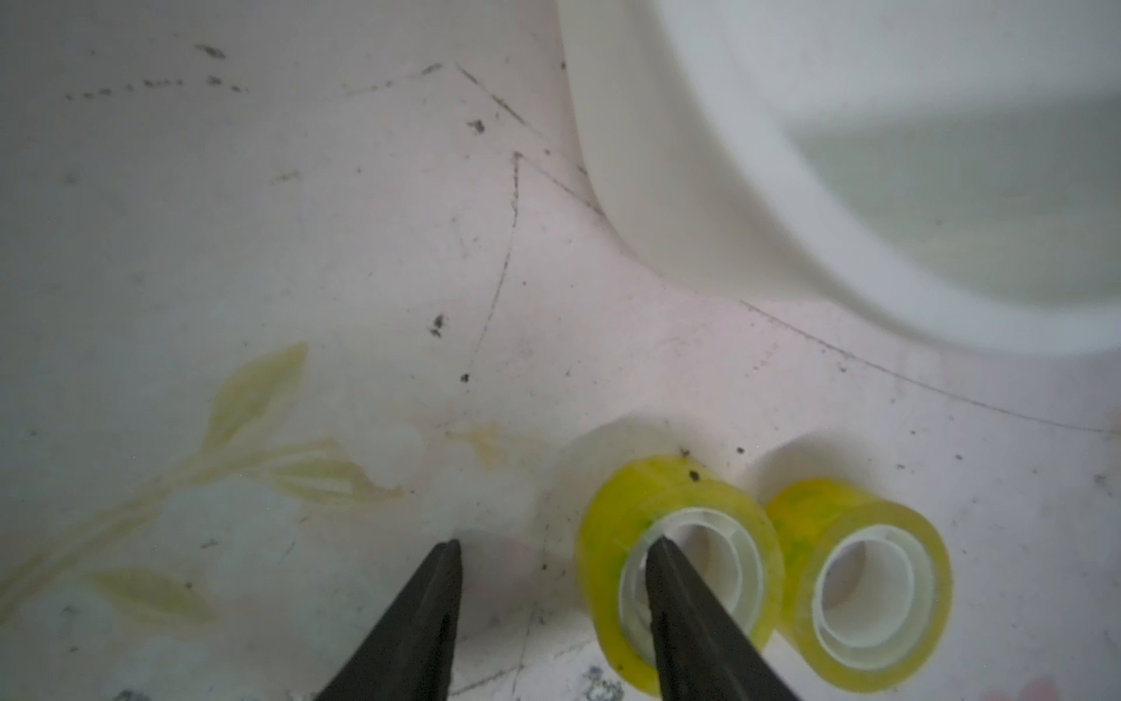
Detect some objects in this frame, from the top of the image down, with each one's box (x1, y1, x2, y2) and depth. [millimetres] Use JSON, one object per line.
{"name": "yellow tape roll", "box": [575, 456, 784, 695], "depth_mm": 95}
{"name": "yellow tape roll", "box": [767, 479, 952, 692], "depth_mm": 111}

